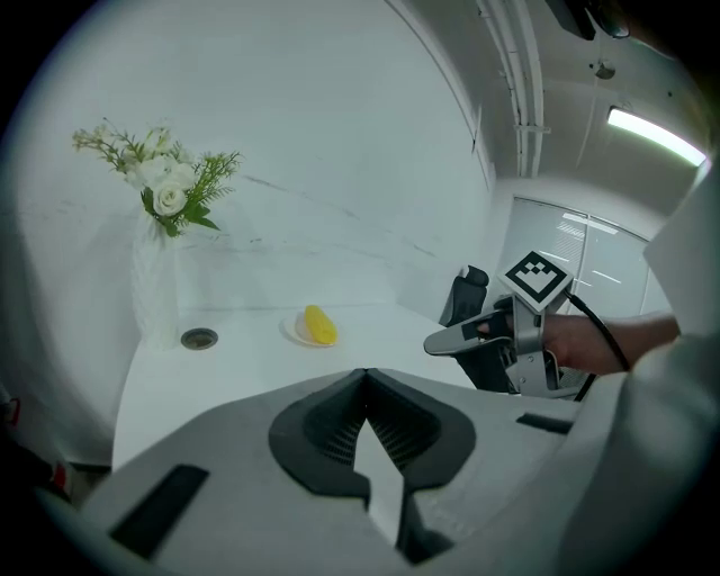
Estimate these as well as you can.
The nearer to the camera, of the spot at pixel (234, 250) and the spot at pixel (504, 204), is the spot at pixel (234, 250).
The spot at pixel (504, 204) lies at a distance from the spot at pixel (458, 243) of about 1558 millimetres.
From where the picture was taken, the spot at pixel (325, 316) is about 406 millimetres away.
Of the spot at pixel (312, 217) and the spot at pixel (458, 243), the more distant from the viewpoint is the spot at pixel (458, 243).
